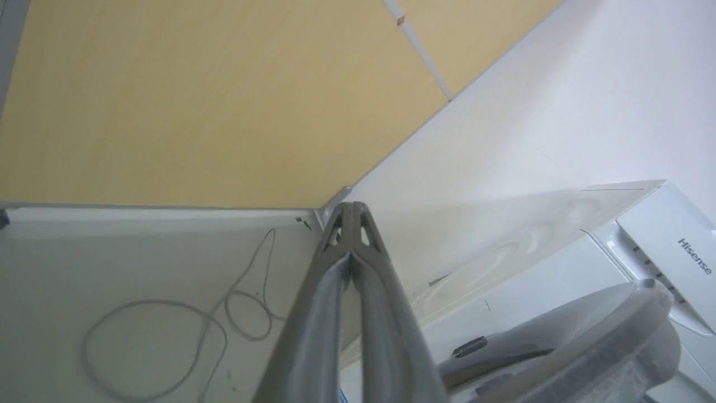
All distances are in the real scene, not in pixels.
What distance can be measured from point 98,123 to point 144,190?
0.17m

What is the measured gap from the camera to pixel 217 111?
51.0cm

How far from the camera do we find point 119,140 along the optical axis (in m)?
0.45

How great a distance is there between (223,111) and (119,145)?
0.595 ft

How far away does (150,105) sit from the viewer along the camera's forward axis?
439 millimetres

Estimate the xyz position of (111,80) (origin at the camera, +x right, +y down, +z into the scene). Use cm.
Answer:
(-35.8, -16.8, 38.3)

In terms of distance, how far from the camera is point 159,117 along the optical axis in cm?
46.0

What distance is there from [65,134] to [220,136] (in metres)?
0.23

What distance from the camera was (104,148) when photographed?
1.461 feet

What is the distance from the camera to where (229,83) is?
0.48 m

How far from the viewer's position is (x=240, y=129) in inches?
22.22

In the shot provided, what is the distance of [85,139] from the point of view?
41.8 cm

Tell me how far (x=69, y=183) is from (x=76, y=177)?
0.02 m

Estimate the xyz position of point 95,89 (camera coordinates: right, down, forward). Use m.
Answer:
(-0.379, -0.155, 0.380)

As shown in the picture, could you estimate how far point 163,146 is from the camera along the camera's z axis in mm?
502

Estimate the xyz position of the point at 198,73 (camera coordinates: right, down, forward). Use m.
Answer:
(-0.260, -0.202, 0.444)
